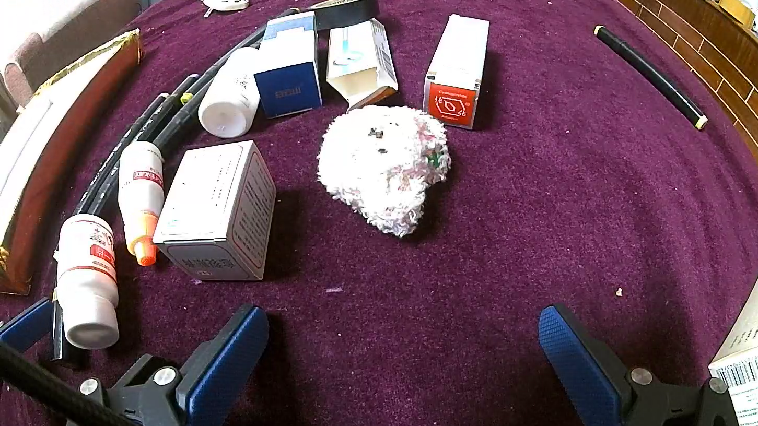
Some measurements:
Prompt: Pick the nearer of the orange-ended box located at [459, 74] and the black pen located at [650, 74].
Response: the orange-ended box

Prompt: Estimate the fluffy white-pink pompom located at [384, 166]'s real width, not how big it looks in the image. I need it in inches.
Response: ~2in

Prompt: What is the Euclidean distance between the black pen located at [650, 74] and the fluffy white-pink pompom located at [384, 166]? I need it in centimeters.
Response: ~27cm

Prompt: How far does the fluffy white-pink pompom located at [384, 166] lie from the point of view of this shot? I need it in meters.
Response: ~0.12m

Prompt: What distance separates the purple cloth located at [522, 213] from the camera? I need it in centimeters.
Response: ~14cm

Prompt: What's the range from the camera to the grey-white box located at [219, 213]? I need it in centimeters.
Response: ~10cm

